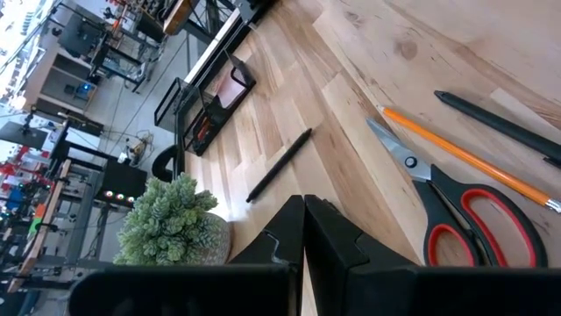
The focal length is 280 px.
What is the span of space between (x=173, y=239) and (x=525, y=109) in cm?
36.9

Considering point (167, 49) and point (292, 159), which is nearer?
point (292, 159)

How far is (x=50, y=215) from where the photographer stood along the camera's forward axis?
2.690 meters

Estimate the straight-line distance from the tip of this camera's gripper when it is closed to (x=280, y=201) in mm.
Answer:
274

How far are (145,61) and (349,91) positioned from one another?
19.388 feet

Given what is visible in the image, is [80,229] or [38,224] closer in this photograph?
[38,224]

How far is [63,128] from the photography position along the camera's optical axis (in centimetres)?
348.0

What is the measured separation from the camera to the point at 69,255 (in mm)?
2776

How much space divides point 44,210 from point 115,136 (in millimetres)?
2429

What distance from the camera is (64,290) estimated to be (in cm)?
289.0

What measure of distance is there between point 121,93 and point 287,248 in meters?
6.246

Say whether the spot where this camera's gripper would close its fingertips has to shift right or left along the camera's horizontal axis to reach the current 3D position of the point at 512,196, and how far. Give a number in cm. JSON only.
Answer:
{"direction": "right", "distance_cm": 15.7}

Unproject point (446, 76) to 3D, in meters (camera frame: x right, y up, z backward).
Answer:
(0.158, 0.080, -0.271)

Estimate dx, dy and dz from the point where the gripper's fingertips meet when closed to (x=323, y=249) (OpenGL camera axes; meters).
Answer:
(0.001, -0.005, 0.032)

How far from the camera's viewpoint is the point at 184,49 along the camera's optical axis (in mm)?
4218

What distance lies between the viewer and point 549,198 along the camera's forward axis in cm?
18.5

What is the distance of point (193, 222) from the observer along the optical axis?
1.155 ft

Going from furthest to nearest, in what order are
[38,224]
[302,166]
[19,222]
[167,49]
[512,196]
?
[167,49]
[19,222]
[38,224]
[302,166]
[512,196]

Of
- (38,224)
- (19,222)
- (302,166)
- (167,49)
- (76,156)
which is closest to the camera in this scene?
(302,166)

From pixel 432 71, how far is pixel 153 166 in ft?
2.015

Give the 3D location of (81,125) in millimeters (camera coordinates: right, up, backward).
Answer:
(-3150, 540, -4417)

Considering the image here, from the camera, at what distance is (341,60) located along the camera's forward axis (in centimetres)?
38.9

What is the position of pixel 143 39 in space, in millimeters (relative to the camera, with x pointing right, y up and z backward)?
(-2614, 2261, -5292)

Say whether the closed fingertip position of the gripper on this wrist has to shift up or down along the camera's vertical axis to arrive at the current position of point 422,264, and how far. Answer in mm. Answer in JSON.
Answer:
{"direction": "down", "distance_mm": 66}

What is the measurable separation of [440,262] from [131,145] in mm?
4583

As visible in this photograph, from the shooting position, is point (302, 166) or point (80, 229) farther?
point (80, 229)

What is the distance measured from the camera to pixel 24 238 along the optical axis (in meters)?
2.946
